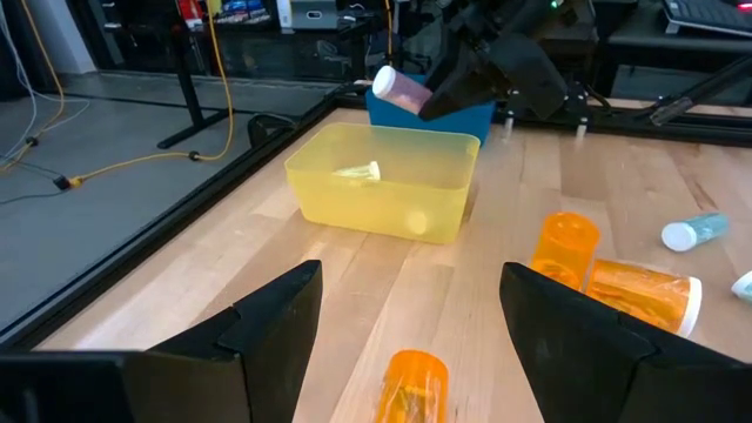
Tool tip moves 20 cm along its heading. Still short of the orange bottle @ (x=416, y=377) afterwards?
nope

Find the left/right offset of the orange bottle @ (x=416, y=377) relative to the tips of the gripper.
About 1.3 cm to the right, I think.

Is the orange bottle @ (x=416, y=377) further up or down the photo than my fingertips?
In the photo, the orange bottle @ (x=416, y=377) appears further down.

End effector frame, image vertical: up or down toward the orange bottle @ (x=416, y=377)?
Down, toward the orange bottle @ (x=416, y=377).

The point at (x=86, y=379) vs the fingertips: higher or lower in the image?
The point at (x=86, y=379) is lower in the image.

